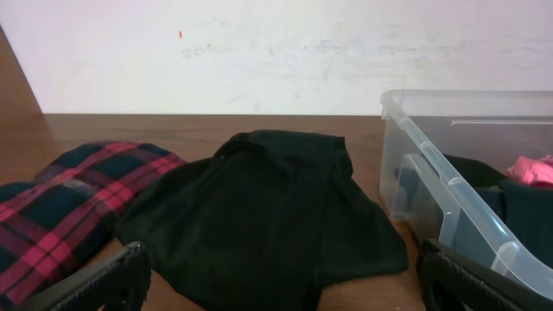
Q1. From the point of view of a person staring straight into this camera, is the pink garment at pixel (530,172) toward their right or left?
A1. left

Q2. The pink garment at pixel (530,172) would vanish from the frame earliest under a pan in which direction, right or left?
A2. left

